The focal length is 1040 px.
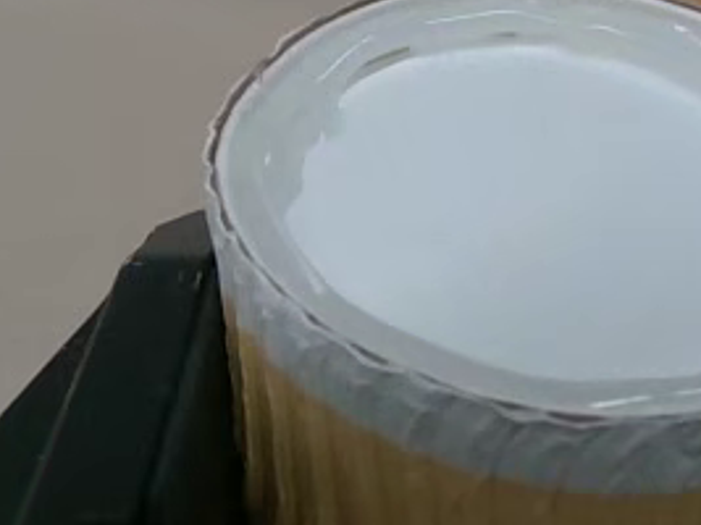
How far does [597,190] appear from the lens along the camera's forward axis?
7.7cm

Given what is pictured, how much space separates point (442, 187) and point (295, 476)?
23 millimetres

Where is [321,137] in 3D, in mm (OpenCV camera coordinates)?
(-2, -10, 79)

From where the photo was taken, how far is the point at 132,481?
0.063m

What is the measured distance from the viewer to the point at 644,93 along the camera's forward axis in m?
0.085

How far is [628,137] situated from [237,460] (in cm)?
3.9

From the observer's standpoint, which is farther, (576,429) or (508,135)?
(508,135)

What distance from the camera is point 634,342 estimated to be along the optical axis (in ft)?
0.217

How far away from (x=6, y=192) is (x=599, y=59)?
12.4cm

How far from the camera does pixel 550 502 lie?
0.204 ft

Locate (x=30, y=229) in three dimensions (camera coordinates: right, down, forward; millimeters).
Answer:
(-53, -6, 176)

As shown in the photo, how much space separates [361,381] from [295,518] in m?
0.016

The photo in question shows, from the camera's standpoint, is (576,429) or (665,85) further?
(665,85)

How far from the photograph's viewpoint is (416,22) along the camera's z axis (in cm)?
8.8

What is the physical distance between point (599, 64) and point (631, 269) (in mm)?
23

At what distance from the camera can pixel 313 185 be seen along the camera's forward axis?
75 millimetres

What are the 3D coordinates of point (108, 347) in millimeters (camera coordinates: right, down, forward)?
(-17, 6, 74)

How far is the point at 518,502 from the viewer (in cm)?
6.3

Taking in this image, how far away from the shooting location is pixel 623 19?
88mm

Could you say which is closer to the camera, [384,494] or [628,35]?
[384,494]

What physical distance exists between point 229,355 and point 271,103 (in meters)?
0.019
